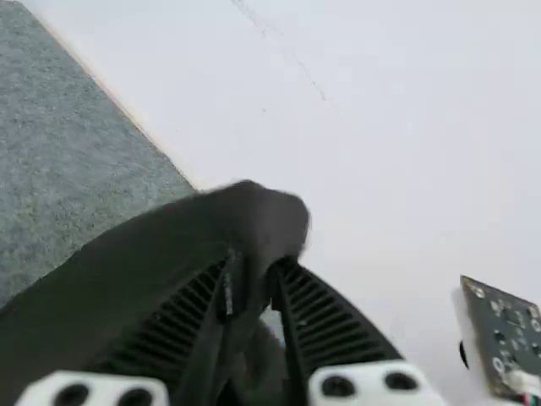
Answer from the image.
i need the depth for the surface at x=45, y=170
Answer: ~468 millimeters
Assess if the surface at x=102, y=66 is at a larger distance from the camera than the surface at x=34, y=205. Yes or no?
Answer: yes
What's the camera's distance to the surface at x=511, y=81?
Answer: ~448 millimeters
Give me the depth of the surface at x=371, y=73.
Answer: ~465 millimeters
